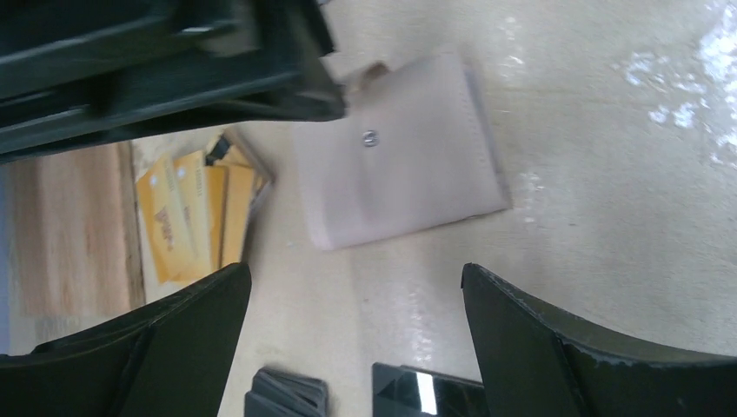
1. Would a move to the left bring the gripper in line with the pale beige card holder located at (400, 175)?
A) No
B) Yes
A)
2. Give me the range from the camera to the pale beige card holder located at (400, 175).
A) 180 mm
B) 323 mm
A)
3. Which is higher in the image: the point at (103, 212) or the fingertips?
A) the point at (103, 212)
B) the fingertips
A)
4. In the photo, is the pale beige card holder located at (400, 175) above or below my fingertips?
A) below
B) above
B)
